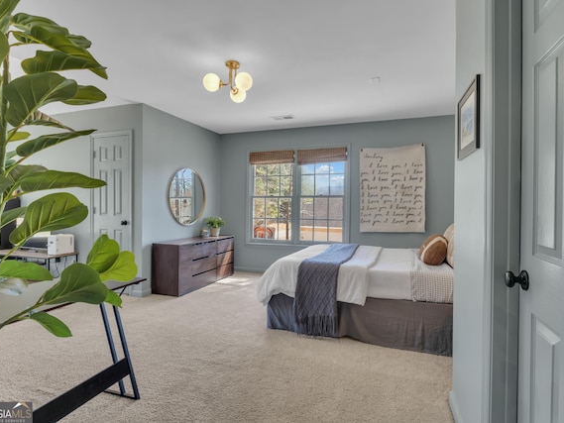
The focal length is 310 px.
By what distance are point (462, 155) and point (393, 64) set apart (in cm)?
178

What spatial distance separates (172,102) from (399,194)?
349cm

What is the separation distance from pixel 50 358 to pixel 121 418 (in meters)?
1.11

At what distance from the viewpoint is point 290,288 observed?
293cm

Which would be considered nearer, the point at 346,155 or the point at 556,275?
the point at 556,275

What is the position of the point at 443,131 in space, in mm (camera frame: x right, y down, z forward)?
(2378, -1182, 4547)

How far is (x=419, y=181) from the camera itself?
464 centimetres

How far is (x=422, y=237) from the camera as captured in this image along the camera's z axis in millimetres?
4661

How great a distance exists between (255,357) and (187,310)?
141 centimetres

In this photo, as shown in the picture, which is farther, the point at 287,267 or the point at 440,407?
the point at 287,267

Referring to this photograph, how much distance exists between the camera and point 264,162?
218 inches

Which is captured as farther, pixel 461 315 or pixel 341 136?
pixel 341 136

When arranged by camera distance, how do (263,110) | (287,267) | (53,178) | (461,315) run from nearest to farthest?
1. (53,178)
2. (461,315)
3. (287,267)
4. (263,110)

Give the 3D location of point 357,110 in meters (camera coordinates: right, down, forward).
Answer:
(1.06, -1.42, 4.36)

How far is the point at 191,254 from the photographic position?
4398 millimetres

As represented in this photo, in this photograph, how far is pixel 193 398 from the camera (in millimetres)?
1926

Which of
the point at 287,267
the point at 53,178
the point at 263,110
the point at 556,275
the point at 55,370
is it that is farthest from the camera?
the point at 263,110

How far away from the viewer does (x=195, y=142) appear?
17.1ft

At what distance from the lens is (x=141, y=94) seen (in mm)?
3814

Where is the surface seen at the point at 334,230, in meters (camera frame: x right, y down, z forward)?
(0.88, 0.31, 5.20)

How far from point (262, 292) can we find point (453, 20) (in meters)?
2.74

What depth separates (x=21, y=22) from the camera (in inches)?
26.8

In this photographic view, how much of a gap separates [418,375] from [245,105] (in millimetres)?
3579
